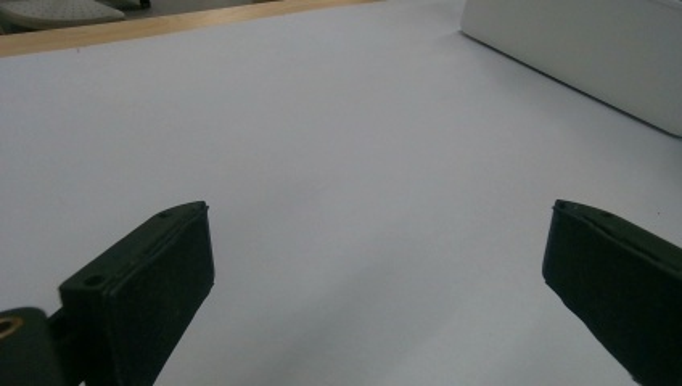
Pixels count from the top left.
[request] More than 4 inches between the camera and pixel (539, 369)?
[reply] Yes
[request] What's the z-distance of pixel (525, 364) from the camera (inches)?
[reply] Depth: 6.1 inches.
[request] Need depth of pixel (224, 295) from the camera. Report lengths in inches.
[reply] Pixel (224, 295) sits about 6.4 inches away.
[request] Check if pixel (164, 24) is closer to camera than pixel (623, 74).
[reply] No
